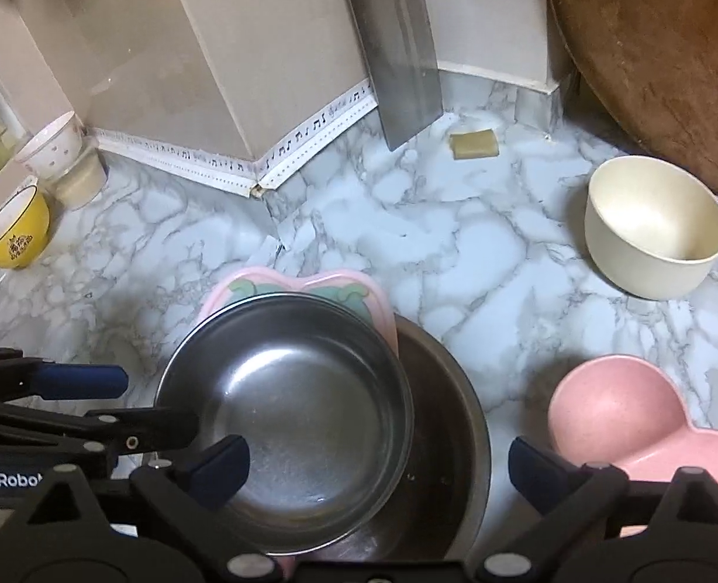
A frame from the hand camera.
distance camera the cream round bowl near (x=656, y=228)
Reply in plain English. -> The camera is separated from the cream round bowl near (x=656, y=228) by 0.299 meters.
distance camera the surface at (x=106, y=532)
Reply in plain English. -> The camera is separated from the surface at (x=106, y=532) by 0.054 meters.
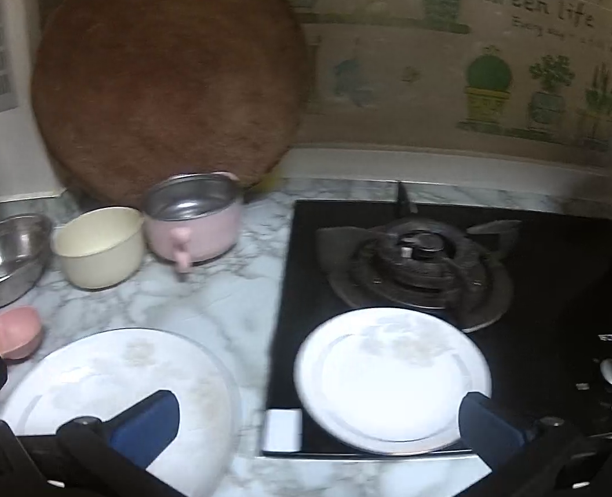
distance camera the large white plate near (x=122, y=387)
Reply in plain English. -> The camera is separated from the large white plate near (x=122, y=387) by 0.334 meters.
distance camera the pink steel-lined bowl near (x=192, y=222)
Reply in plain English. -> The camera is separated from the pink steel-lined bowl near (x=192, y=222) by 0.456 meters.
